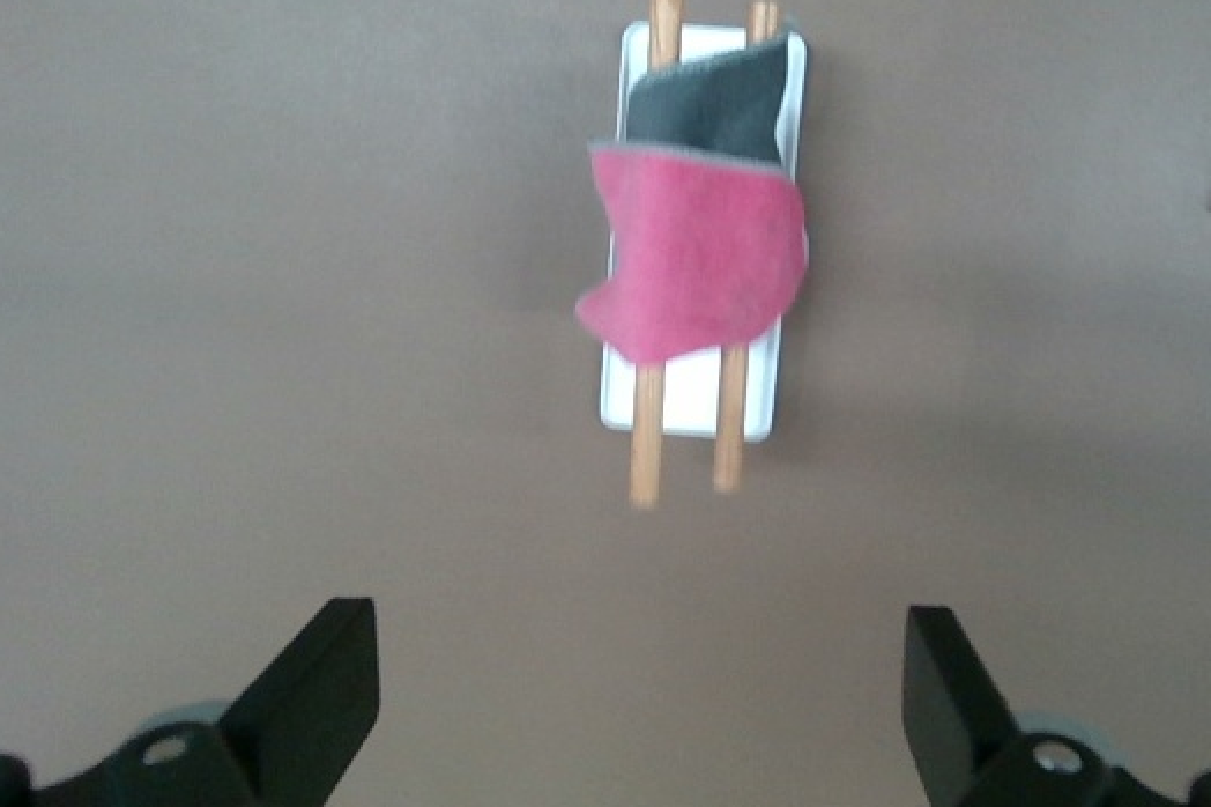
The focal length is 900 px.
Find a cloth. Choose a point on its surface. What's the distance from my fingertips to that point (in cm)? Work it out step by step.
Where the fingertips would meet: pixel (644, 654), depth ≈ 16.4 cm
Cloth: pixel (706, 225), depth ≈ 41.7 cm
Ahead = object depth - fingertip depth = 41.7 - 16.4 = 25.3 cm
Right of the fingertips ≈ 1.3 cm
Down from the fingertips ≈ -10.4 cm
Straight-line distance = √(ahead² + right² + down²) = √(25.3² + 1.3² + (-10.4)²) = 27.4 cm
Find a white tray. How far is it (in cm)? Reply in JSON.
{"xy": [689, 387], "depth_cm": 52.5}
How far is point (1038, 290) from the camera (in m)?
0.540
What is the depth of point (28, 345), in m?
0.570
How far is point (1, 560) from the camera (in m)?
0.594
